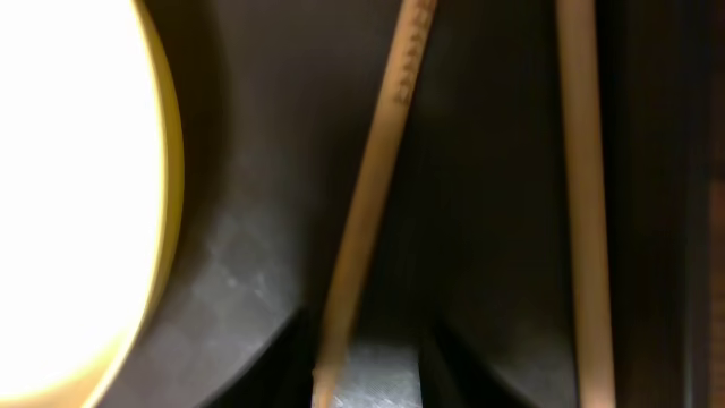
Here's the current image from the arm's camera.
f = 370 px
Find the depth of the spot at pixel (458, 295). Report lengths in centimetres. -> The depth is 9.6 cm.
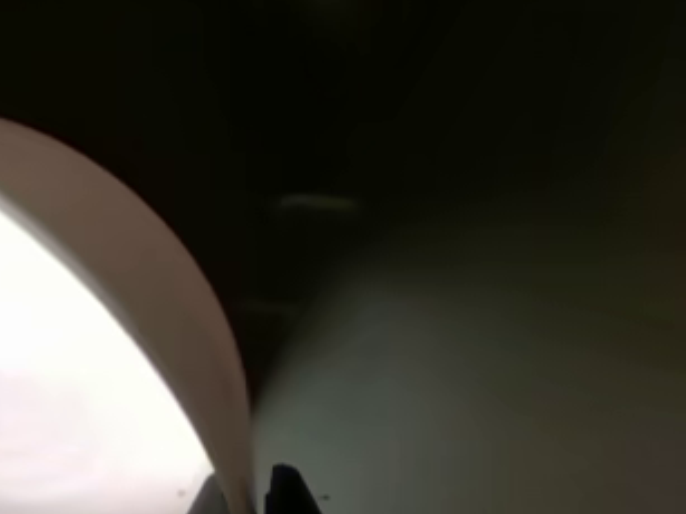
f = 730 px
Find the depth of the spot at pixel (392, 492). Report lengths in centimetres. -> The depth is 13.8 cm.
